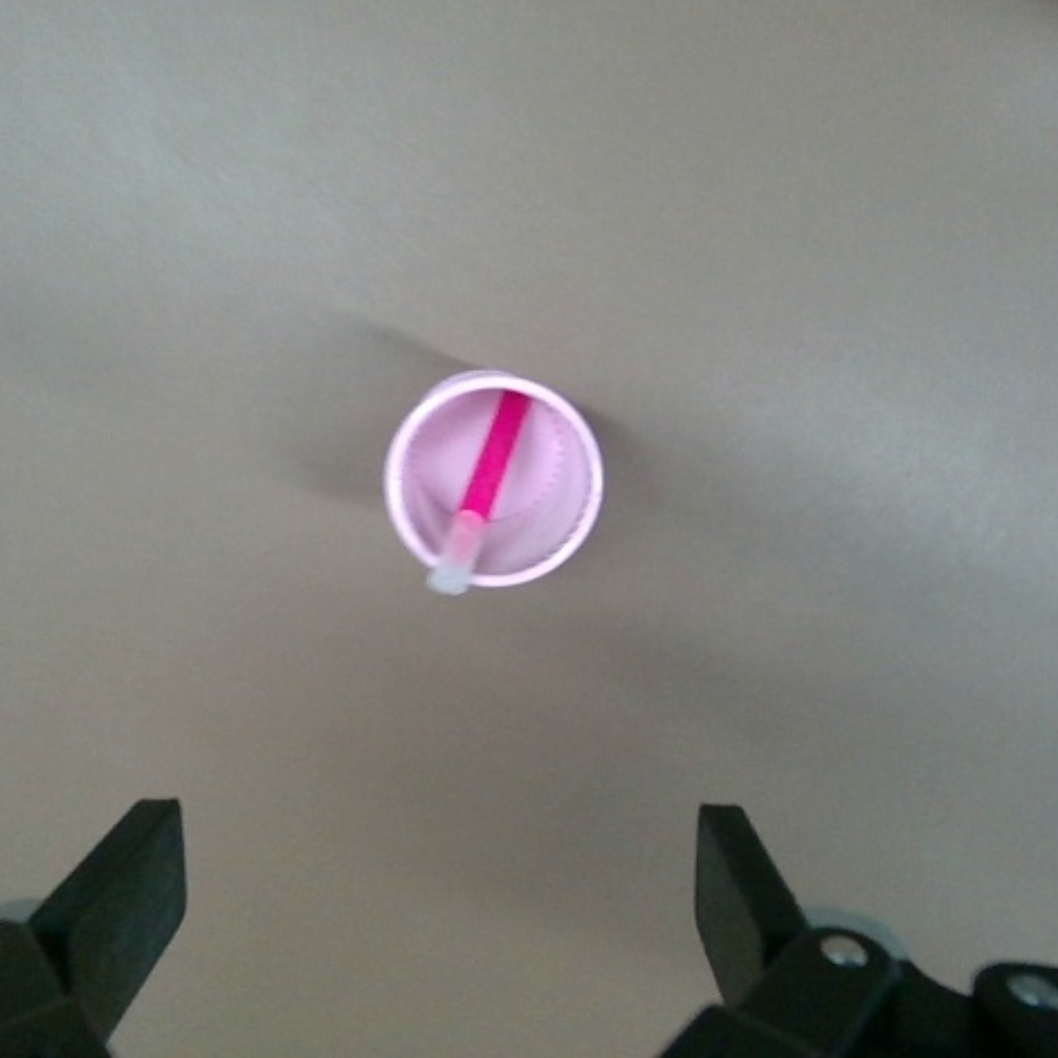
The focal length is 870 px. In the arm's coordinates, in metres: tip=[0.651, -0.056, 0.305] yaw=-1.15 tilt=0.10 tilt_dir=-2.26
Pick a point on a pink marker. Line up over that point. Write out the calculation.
Pink marker: at (452, 573)
Where the gripper would land: (449, 588)
Error right in the image ≈ 0.002 m
Error up in the image ≈ 0.005 m
Image right, in the arm's axes = (cos(yaw), sin(yaw)) = (cos(-1.15), sin(-1.15)) = (0.408, -0.913)
Image up, in the arm's axes = (-sin(yaw), cos(yaw)) = (0.913, 0.408)
Move = error right · image right + error up · image up = 0.002 · (0.408, -0.913) + 0.005 · (0.913, 0.408) = (0.005, 0.000) m
Goal = tip + move = (0.651, -0.056) + (0.005, 0.000) = (0.656, -0.056) m
Distance to move = √(0.005² + 0.000²) = 0.005 m
Lined up before moving (within 0.02 m)? 0.005 < 0.02, so yes
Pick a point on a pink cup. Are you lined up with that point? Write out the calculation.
Pink cup: at (551, 490)
Where the gripper would land: (449, 588)
Error right in the image ≈ 0.053 m
Error up in the image ≈ 0.028 m
Image right, in the arm's axes = (cos(yaw), sin(yaw)) = (cos(-1.15), sin(-1.15)) = (0.408, -0.913)
Image up, in the arm's axes = (-sin(yaw), cos(yaw)) = (0.913, 0.408)
Move = error right · image right + error up · image up = 0.053 · (0.408, -0.913) + 0.028 · (0.913, 0.408) = (0.047, -0.037) m
Goal = tip + move = (0.651, -0.056) + (0.047, -0.037) = (0.698, -0.093) m
Distance to move = √(0.047² + (-0.037)²) = 0.060 m
Lined up (within 0.02 m)? 0.060 ≥ 0.02, so no
